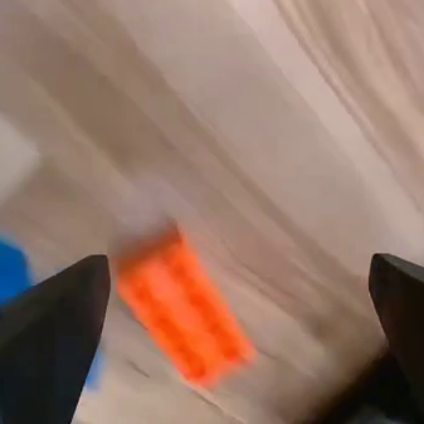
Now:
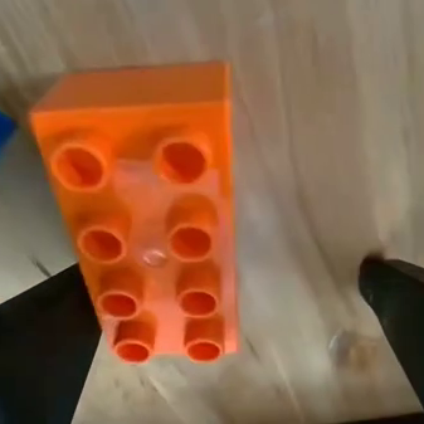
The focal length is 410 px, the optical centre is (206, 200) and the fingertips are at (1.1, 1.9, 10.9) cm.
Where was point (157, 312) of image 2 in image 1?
[201, 352]
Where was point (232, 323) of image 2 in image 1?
[243, 342]
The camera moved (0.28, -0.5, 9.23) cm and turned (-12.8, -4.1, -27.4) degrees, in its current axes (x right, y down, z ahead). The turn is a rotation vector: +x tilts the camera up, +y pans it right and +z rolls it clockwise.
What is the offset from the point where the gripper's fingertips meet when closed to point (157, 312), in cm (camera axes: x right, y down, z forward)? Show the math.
Match in image 1: (201, 352)
Lens distortion: small
Corrected for the turn = (201, 352) rotated by (12.8, 4.1, 27.4) degrees = (184, 246)
Disparity in y = 246 - 312 = -66 px
Pixels from centre = 246 - 200 = 46 px
Depth = (focal length * move down - pixels from centre * move ahead) / disparity = (410 * (-0.5) - 46 * 9.23) / (-66) = (-205 - 424.58) / (-66) = -629.58 / (-66) = 9.5 cm
Right of the camera = (x - centre x) * depth / focal length = (157 - 206) * 9.5 / 410 = -1.1 cm
Down from the camera = (y - centre y) * depth / focal length = (312 - 200) * 9.5 / 410 = 2.6 cm
Offset = (right, down, depth) - fingertips = (-1.1, 2.6, 9.5) - (1.1, 1.9, 10.9) = (-2.2, 0.7, -1.4) cm
Would closing now pinch that exact spot? maybe
